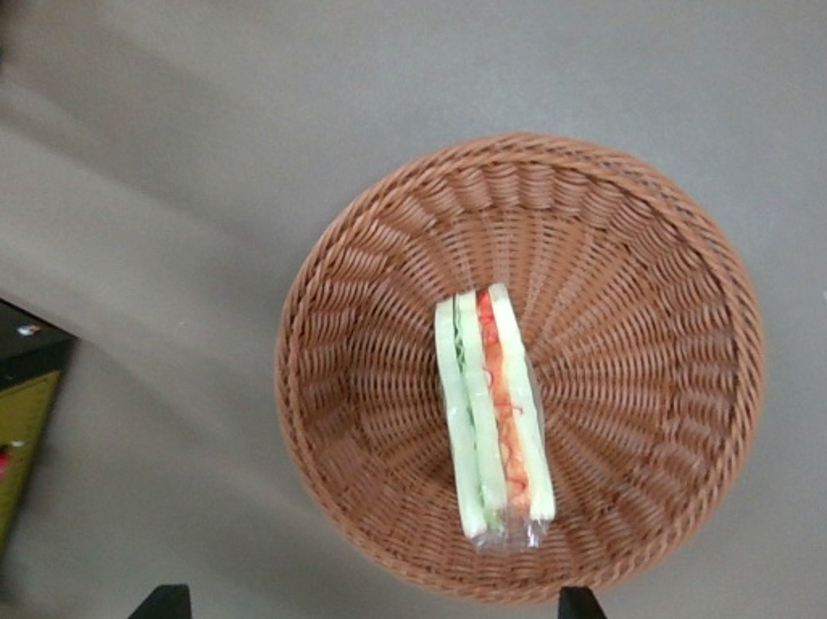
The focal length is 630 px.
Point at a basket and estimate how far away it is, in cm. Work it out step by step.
Position in the image: (627, 286)
Endpoints: (280, 419), (758, 316)
Size in pixels = sqrt((758 - 280)^2 + (419 - 316)^2) = 489 px
Real size: about 29.2 cm
Depth = focal length * real size / size in pixels = 630 * 29.2 / 489 = 37.6 cm
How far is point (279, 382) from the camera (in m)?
0.39
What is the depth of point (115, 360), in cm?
44.9
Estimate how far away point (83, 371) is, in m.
0.45
